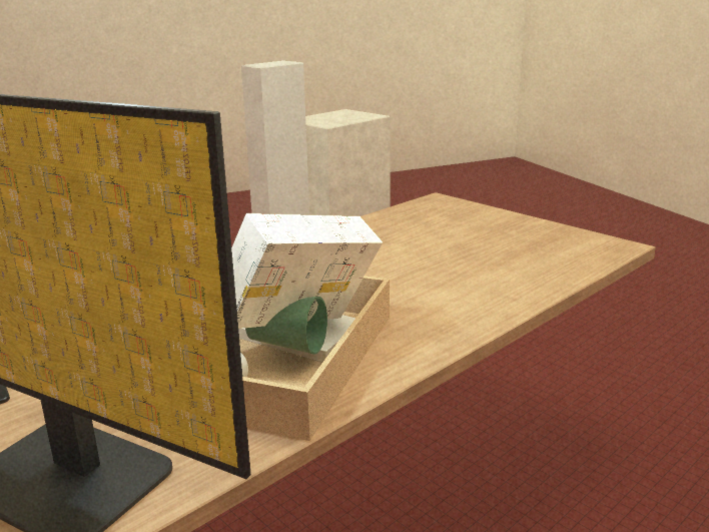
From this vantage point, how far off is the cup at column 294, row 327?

103.0 centimetres.

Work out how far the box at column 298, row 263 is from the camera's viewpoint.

99.7 centimetres.

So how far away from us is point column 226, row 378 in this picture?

63.2 centimetres.

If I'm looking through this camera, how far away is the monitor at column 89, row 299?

69.0 centimetres.

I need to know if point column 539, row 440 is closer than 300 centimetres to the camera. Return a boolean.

True

